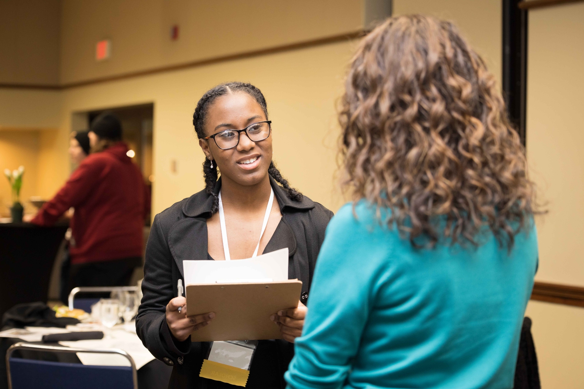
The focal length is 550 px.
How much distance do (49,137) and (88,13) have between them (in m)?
1.85

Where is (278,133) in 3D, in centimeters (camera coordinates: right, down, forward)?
(-12, -55, 492)

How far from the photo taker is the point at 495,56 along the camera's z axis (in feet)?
11.9

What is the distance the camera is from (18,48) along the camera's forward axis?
7.21m

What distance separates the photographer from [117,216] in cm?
403

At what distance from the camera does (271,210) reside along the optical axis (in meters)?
1.63

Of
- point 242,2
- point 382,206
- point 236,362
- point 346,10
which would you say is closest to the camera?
point 382,206

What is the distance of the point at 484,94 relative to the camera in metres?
0.91

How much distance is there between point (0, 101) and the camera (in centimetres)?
720

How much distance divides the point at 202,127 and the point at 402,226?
3.09 ft

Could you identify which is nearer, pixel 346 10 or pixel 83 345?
pixel 83 345

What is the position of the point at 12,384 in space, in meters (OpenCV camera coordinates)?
(-0.96, 0.66, 1.89)

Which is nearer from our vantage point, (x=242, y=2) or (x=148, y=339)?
(x=148, y=339)

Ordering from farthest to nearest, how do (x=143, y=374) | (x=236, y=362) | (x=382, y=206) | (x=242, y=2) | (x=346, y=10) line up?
(x=242, y=2) > (x=346, y=10) > (x=143, y=374) > (x=236, y=362) > (x=382, y=206)

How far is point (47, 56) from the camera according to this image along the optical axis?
7.38m

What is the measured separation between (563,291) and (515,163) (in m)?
2.81

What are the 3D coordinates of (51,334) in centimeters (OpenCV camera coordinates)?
(-99, 57, 225)

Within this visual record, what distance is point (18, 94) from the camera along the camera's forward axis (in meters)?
7.32

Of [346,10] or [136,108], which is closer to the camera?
[346,10]

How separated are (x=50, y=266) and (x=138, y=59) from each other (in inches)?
110

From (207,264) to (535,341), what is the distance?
112 inches

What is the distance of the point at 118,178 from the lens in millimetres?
4012

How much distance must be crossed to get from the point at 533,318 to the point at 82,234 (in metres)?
3.12
